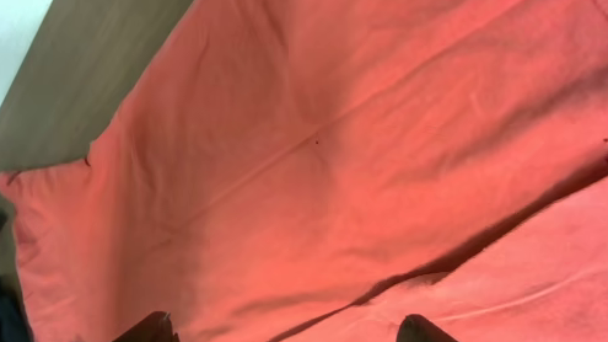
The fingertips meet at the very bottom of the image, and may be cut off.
Left or right of the claw is the fabric at 371,107?
=> Right
The fabric at 371,107: how far in front of the fingers, along the direction the hand points?
=> 17 cm
